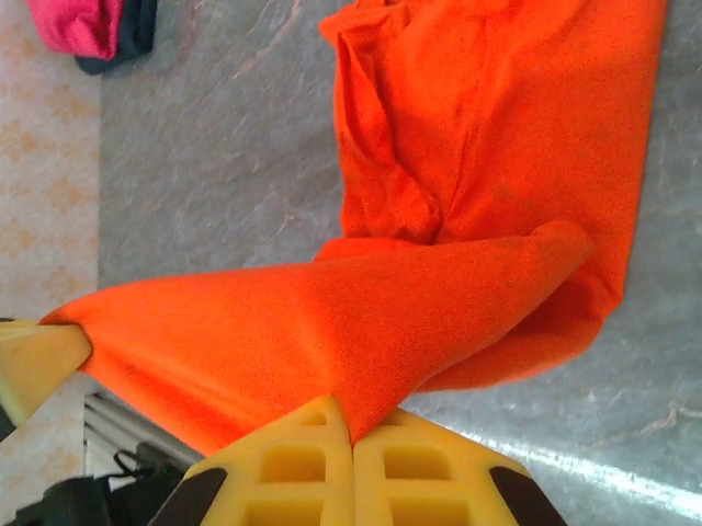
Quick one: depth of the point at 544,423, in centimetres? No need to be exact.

23 centimetres

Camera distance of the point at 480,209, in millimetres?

234 millimetres

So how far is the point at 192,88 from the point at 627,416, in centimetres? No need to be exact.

49 centimetres

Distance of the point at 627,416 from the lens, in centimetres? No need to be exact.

21 centimetres

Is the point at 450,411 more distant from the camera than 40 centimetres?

No

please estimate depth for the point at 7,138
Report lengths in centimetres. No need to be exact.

62 centimetres

